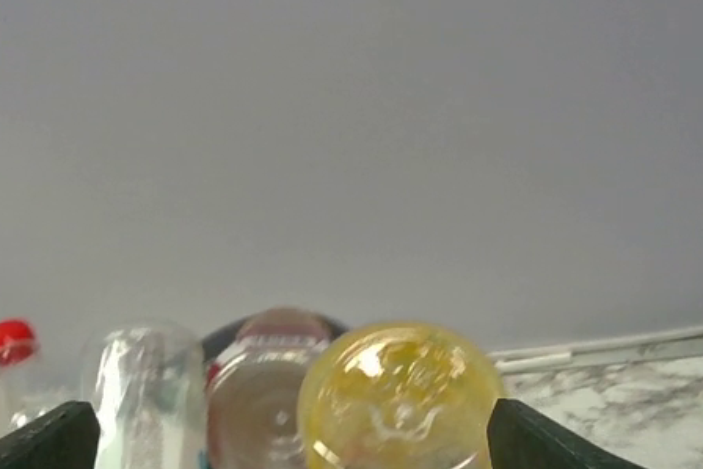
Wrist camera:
* **TCP approach distance the yellow bottle at (399, 449):** 23 mm.
* **the yellow bottle at (399, 449) side relative to gripper (left/right):** Right.
